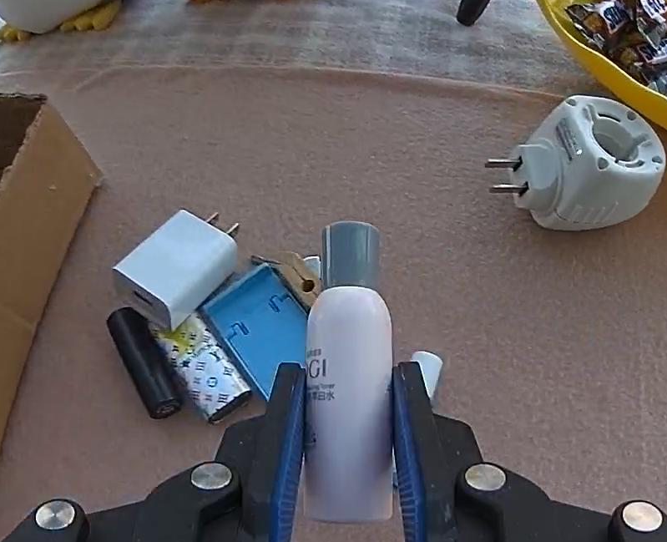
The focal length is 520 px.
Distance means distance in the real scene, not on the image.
Euclidean distance the point at 279,233 to the point at 63,512: 19 centimeters
line length the point at 548,412 to the point at 62,480: 22 centimeters
sensor-to-point at 548,412 distance: 19 centimeters
camera-to-point at 351,438 distance: 11 centimeters
the point at 151,384 distance from viewpoint: 20 centimeters
real distance the point at 351,438 to the point at 323,473: 1 centimeter
the point at 323,473 observed depth: 11 centimeters
